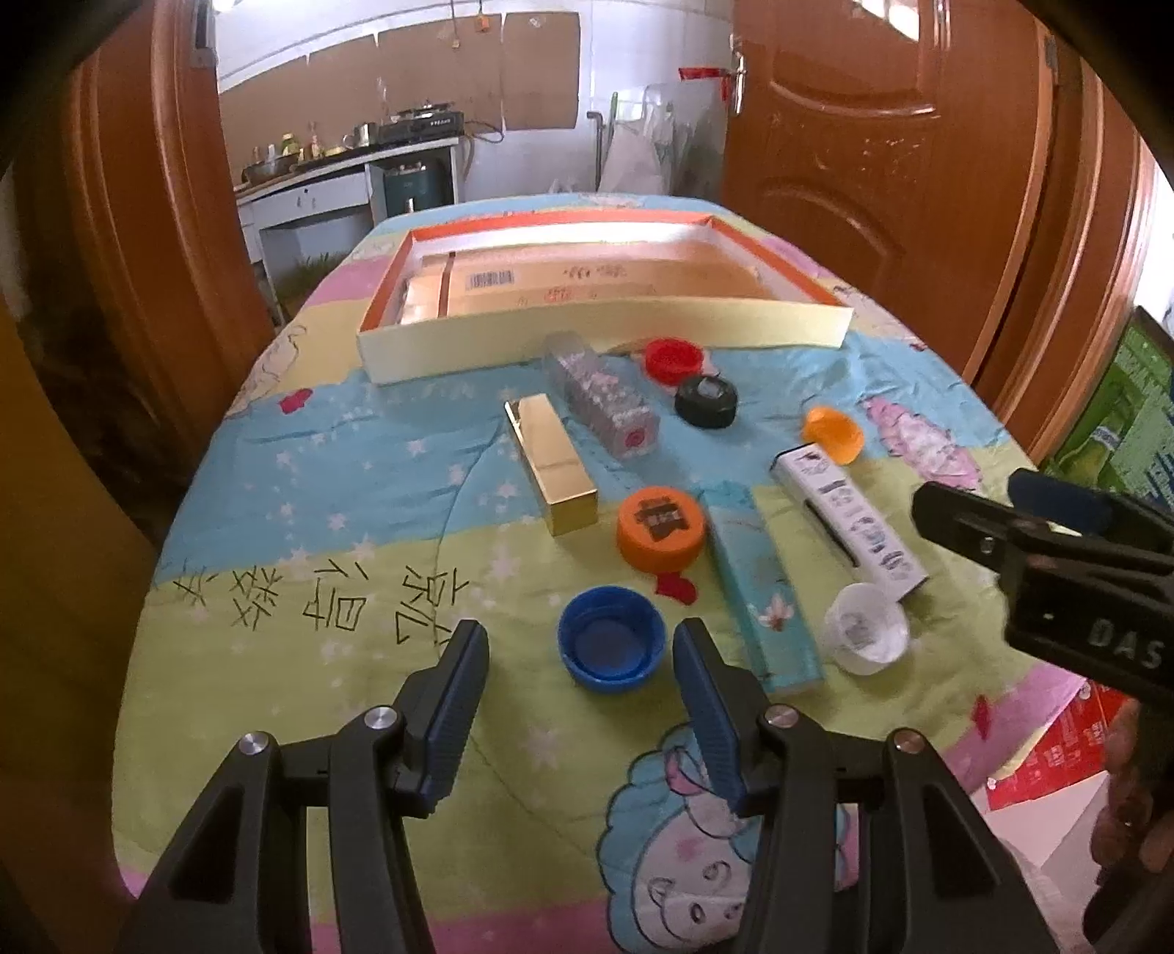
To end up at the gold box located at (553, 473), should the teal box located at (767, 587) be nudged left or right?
Left
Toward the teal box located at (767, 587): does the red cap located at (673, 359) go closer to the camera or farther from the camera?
Closer
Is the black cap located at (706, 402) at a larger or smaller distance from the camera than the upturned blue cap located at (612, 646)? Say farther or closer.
Farther
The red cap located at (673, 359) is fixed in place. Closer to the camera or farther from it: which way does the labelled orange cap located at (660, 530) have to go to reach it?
Farther
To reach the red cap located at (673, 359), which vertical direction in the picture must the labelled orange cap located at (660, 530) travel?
Up
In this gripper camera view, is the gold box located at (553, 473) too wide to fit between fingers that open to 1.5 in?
No
